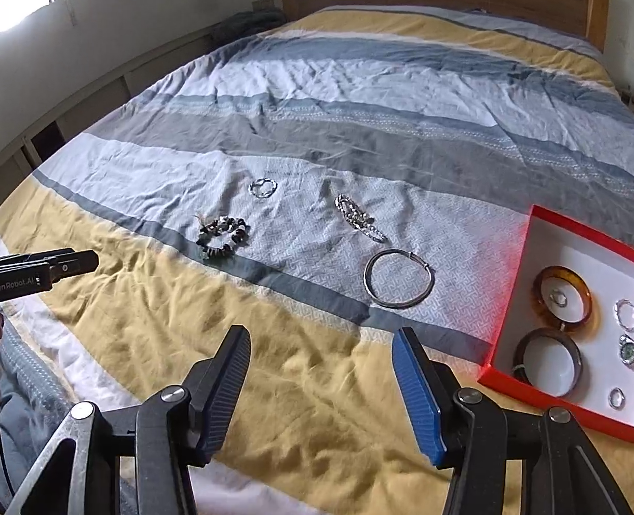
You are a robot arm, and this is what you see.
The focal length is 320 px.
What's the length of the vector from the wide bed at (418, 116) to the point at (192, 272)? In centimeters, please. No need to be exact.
~49 centimeters

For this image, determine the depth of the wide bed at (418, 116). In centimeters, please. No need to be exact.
~55 centimeters

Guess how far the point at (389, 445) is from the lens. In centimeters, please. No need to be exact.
~21 centimeters

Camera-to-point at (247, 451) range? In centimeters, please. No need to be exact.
~22 centimeters

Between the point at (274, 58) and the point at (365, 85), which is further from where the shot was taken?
the point at (274, 58)

